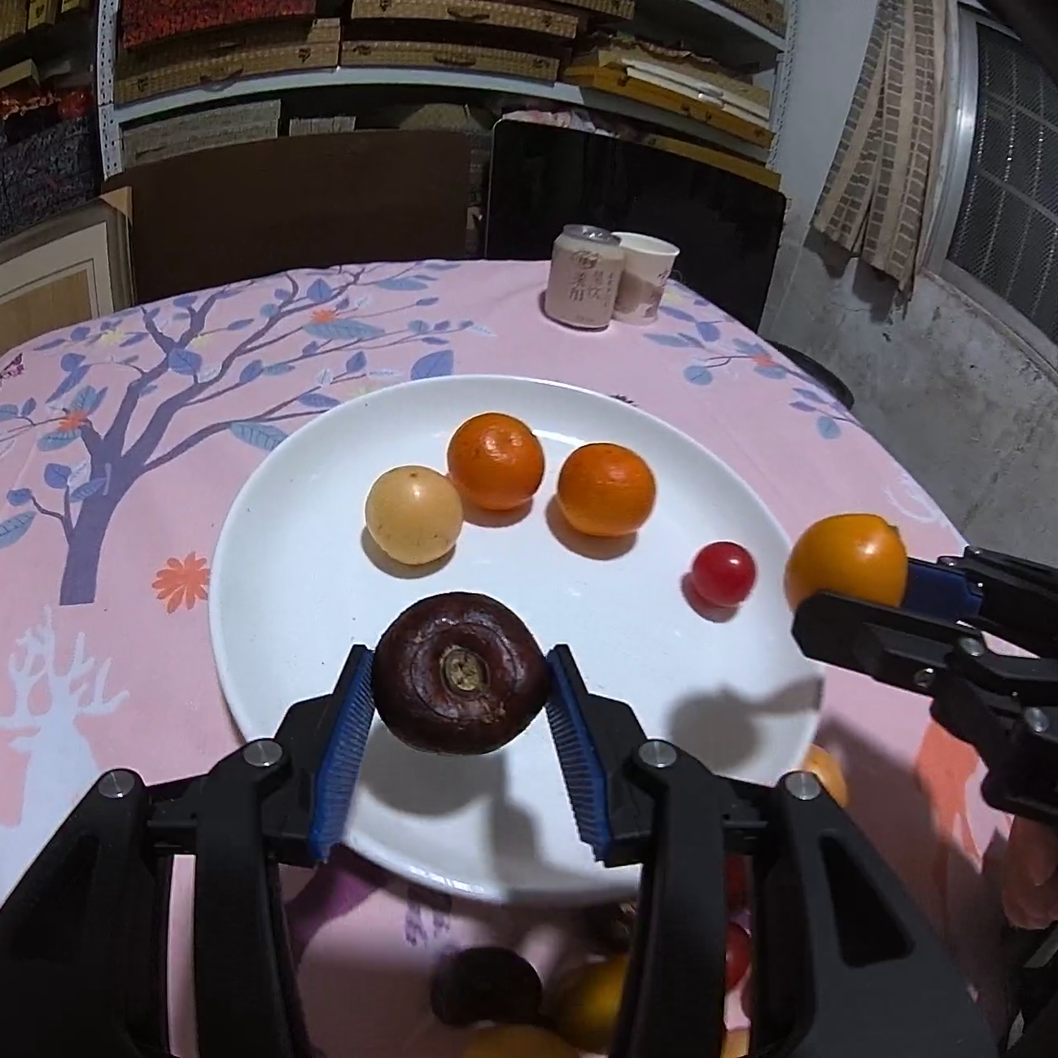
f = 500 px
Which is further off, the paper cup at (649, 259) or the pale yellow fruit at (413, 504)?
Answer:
The paper cup
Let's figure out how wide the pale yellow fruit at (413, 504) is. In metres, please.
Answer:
0.040 metres
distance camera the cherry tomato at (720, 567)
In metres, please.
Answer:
0.197 metres
